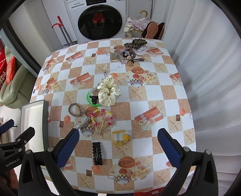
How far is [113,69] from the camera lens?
1.215 ft

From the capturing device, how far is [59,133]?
0.939 feet

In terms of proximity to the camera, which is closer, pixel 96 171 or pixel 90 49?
pixel 96 171

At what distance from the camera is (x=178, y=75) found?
36.1cm

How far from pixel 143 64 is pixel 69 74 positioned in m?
0.345

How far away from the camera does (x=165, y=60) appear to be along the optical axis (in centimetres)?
38.8

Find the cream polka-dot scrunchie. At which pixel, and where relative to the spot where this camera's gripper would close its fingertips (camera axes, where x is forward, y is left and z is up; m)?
(109,92), offset (0.173, 0.031, 0.070)

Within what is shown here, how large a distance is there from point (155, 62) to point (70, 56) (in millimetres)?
439

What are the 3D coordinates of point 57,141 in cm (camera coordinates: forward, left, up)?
(27.5, 23.2, -14.6)

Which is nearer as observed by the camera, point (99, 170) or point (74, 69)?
point (99, 170)

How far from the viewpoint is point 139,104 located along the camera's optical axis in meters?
0.317

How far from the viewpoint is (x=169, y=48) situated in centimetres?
60.1

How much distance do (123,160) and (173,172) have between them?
0.645ft

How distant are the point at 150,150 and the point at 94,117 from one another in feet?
0.717

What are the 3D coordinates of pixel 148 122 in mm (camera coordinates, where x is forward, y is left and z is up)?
(294, -103, -63)

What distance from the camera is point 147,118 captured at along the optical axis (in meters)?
0.299

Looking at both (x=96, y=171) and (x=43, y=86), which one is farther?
(x=43, y=86)

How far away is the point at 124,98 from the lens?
32.5 cm
